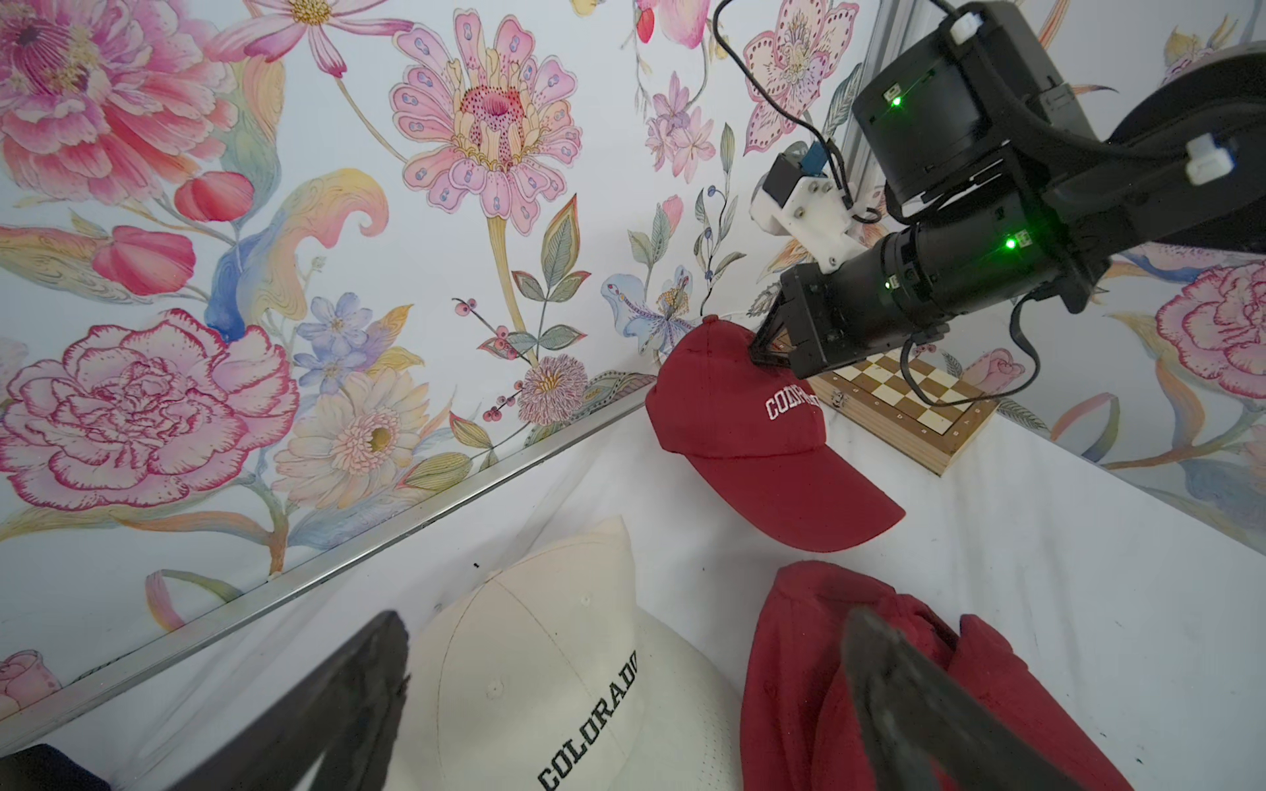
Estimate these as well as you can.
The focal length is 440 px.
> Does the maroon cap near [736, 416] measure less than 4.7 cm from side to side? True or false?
false
